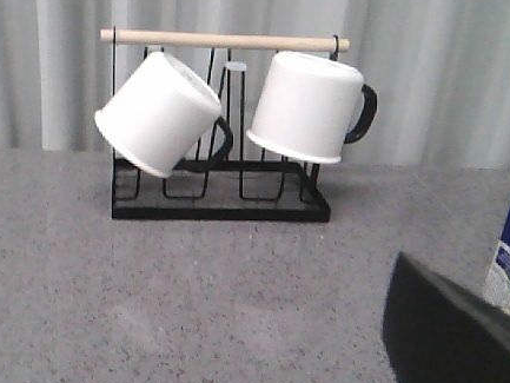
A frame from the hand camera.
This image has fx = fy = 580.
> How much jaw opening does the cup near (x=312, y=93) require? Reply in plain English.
The cup near (x=312, y=93) measures 9.0 centimeters across.
